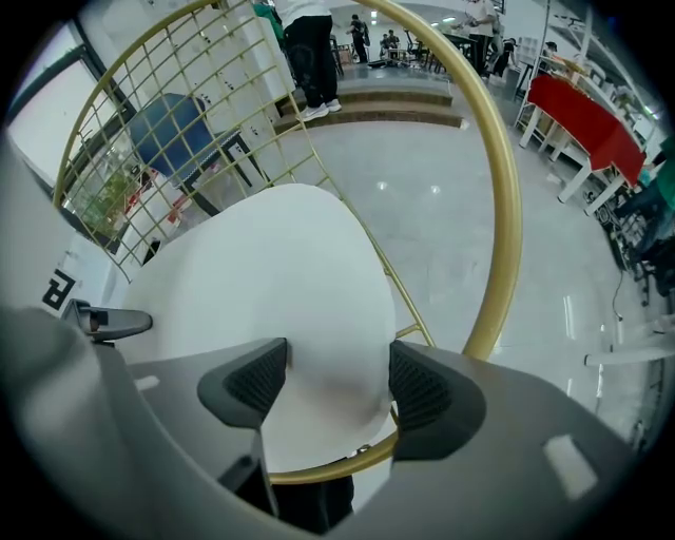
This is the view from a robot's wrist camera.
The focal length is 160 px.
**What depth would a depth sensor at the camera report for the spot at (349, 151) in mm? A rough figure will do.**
932mm.

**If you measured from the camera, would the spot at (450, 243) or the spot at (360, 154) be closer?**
The spot at (450, 243).

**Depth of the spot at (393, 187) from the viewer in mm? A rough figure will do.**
736mm.

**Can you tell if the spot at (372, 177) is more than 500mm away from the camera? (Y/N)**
Y.

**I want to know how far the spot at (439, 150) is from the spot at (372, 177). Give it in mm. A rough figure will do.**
557mm.

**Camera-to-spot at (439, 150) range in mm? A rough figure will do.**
813mm.

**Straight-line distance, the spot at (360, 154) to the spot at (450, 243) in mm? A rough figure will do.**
767mm.

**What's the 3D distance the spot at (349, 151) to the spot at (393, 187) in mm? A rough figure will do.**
461mm.

